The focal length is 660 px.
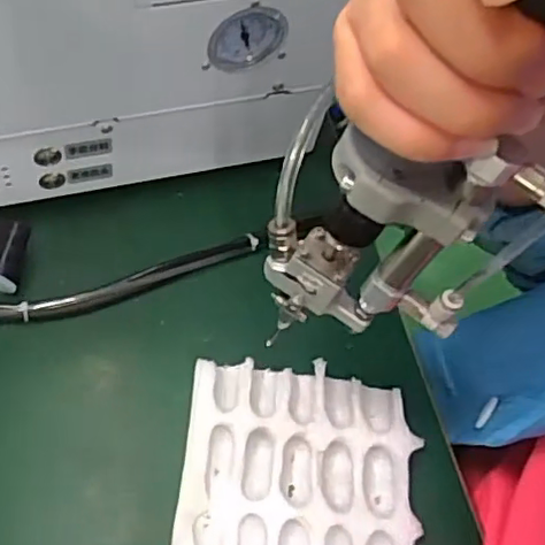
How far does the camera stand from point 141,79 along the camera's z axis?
0.368 metres

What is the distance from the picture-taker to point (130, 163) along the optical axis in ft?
1.414

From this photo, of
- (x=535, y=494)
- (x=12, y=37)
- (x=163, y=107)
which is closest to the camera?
(x=12, y=37)

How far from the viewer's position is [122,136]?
15.87 inches

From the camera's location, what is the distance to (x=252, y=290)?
1.425 feet

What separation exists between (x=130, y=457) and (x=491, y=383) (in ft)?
0.689

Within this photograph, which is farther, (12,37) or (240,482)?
(240,482)

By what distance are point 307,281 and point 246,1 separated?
159 millimetres

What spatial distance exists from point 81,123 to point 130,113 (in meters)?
0.030

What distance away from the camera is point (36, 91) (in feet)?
1.134

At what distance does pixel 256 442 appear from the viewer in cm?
39.0

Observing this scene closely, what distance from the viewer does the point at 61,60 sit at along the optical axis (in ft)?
1.096

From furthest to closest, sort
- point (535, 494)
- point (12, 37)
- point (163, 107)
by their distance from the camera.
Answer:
point (163, 107) > point (535, 494) > point (12, 37)

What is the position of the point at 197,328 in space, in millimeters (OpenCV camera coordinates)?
(-51, 36, 421)

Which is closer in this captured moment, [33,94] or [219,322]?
[33,94]

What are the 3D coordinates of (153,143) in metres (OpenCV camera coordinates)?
(-0.079, -0.084, 0.419)

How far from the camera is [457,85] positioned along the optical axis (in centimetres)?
18.4

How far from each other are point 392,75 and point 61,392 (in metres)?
0.283

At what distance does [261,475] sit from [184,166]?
0.689 ft

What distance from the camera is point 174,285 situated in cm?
43.3

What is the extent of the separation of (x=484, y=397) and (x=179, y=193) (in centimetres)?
23.5

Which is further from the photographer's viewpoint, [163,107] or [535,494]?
[163,107]

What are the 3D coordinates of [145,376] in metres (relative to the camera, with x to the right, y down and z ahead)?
(-0.081, 0.064, 0.401)
